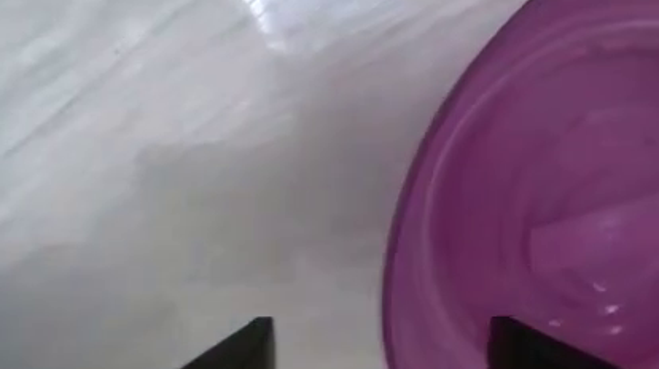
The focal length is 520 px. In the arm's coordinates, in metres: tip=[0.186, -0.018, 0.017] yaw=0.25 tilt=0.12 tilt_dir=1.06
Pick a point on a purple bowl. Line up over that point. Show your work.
Purple bowl: pixel (620, 213)
Going straight down, the gripper lands at: (343, 237)
Offset right in the image ~ 0.080 m
Offset up in the image ~ 0.018 m
Image right, in the arm's axes = (cos(yaw), sin(yaw)) = (cos(0.25), sin(0.25)) = (0.969, 0.247)
Image up, in the arm's axes = (-sin(yaw), cos(yaw)) = (-0.247, 0.969)
Move = offset right * image right + offset up * image up = 0.080 * (0.969, 0.247) + 0.018 * (-0.247, 0.969) = (0.073, 0.037) m
Goal = tip + move = (0.186, -0.018) + (0.073, 0.037) = (0.259, 0.019) m
Length of the move = sqrt(0.073**2 + 0.037**2) = 0.082 m
Lined up before moving (within 0.02 m)? 0.082 >= 0.02, so no
